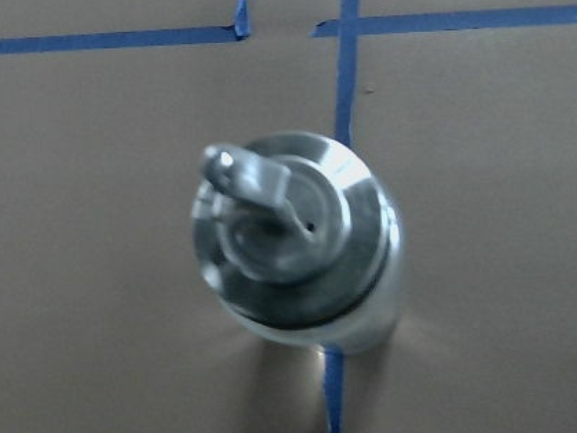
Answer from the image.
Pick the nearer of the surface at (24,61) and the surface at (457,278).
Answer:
It's the surface at (457,278).
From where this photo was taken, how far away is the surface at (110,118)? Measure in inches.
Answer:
Around 14.3 inches.
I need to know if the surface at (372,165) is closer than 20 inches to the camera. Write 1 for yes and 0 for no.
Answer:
1
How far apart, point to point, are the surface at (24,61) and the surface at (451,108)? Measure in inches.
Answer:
approx 9.8 inches
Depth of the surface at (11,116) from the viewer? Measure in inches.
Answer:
14.6 inches from the camera.
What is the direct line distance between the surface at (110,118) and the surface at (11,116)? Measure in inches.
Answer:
2.5 inches
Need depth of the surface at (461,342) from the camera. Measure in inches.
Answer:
Around 12.3 inches.
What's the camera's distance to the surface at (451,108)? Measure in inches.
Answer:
It's 13.2 inches away.
